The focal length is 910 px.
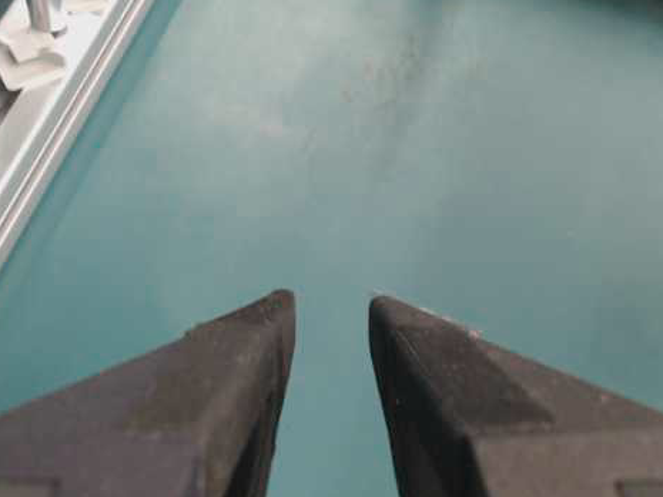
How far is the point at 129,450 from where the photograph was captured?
0.254ft

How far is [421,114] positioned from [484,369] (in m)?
0.23

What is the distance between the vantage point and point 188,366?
0.10 m

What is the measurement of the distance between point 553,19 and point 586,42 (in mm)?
16

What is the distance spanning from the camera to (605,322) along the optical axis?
29.5 centimetres

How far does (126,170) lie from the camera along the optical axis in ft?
0.97

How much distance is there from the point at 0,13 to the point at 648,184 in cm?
23.6

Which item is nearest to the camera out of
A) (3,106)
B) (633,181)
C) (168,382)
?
(168,382)

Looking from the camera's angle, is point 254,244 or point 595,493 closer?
point 595,493

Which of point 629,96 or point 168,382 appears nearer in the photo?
point 168,382

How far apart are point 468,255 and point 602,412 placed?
0.699 feet

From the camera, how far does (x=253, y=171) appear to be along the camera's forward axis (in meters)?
0.30

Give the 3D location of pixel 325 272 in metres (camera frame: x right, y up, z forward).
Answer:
(-0.002, -0.008, 0.288)

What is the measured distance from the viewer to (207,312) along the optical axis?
0.901ft

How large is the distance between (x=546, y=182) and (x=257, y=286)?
0.11 m

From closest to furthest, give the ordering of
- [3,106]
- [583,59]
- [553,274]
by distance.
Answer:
[3,106]
[553,274]
[583,59]

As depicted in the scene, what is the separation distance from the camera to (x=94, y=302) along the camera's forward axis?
27.1cm

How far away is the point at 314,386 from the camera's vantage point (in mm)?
269

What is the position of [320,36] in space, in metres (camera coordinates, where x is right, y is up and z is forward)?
(-0.004, 0.078, 0.334)

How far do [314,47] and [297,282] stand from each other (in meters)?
0.10

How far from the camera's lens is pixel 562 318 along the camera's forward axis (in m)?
0.29

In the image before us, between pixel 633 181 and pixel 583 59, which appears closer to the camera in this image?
pixel 633 181

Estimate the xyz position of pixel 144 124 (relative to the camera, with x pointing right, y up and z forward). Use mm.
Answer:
(-63, 42, 304)
